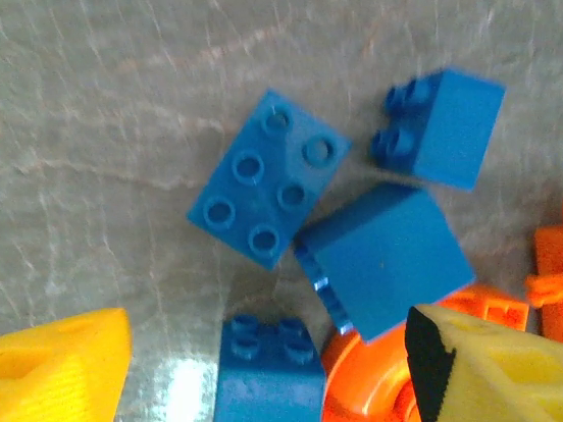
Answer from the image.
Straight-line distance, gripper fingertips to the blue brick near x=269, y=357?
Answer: 3.5 centimeters
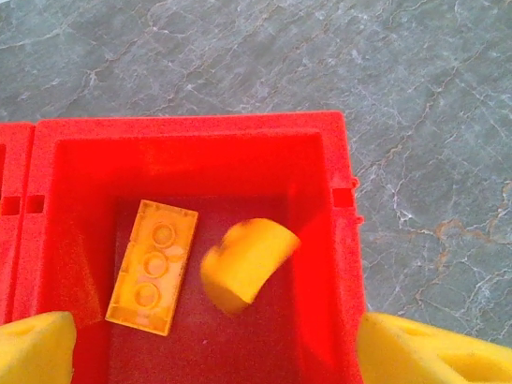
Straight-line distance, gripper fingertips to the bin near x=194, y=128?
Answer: 7.6 centimeters
